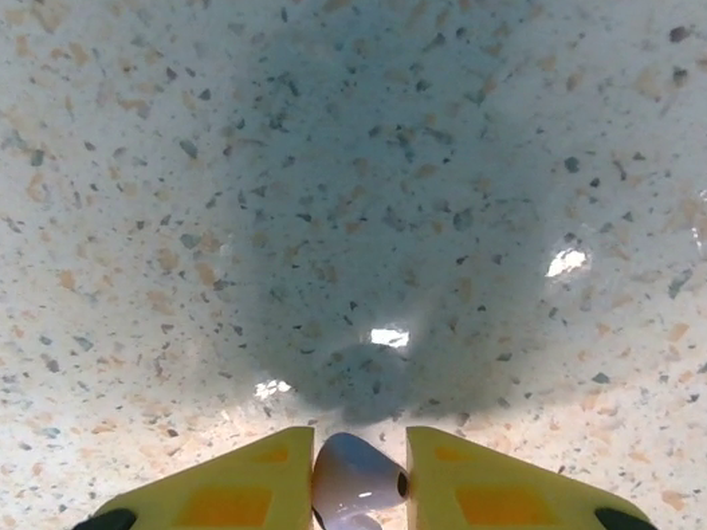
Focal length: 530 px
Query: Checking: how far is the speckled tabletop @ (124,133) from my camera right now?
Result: 8.2 cm.
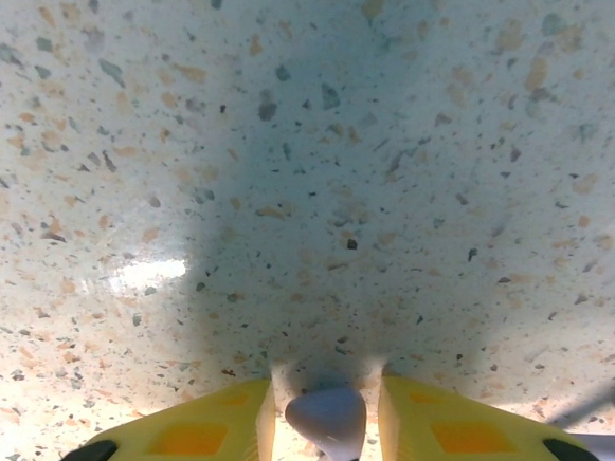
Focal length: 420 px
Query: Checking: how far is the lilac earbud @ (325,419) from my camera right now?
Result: 8.2 cm.
